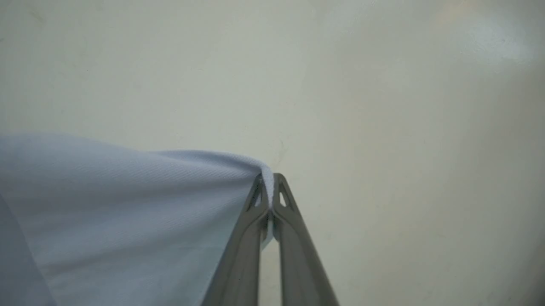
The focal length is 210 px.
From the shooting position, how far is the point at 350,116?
30.5 centimetres

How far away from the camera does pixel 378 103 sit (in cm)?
31.1

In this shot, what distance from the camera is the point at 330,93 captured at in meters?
0.307

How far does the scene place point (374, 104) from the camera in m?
0.310

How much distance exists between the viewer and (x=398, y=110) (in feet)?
1.020

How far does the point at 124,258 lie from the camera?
17.8 centimetres
